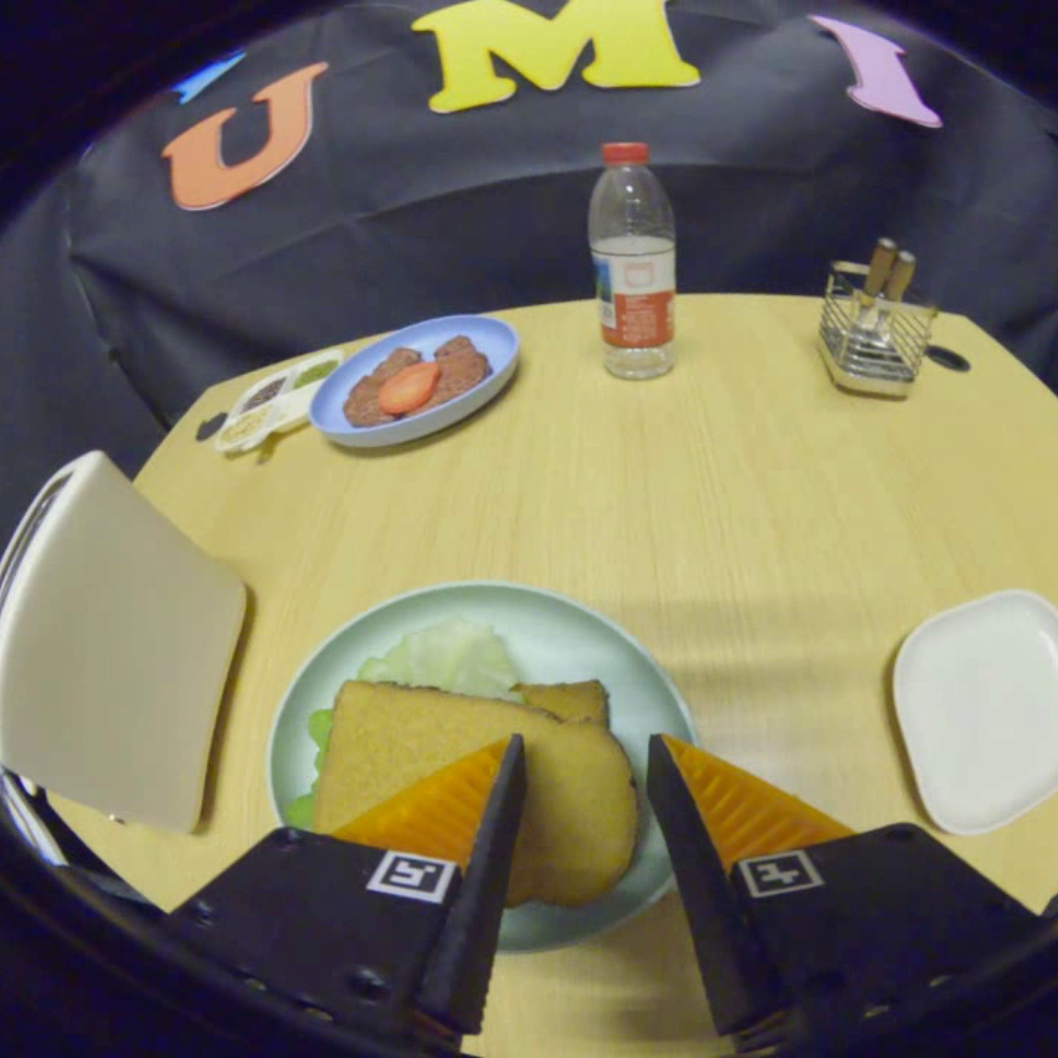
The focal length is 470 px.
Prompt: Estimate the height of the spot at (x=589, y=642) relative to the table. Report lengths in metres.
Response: 0.019

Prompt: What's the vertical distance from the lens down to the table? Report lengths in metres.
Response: 0.218

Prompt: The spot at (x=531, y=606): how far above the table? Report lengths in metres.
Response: 0.024

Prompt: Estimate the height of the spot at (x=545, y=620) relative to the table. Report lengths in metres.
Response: 0.020

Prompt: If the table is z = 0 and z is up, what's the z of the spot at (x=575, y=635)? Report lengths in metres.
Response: 0.018

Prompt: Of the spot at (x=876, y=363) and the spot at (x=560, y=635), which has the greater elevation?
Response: spot at (x=876, y=363)

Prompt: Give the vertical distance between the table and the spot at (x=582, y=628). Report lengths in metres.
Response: 0.023

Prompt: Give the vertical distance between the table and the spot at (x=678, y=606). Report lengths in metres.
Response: 0.000

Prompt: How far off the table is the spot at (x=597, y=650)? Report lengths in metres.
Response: 0.018

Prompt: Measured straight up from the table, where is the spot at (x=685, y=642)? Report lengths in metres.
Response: 0.000

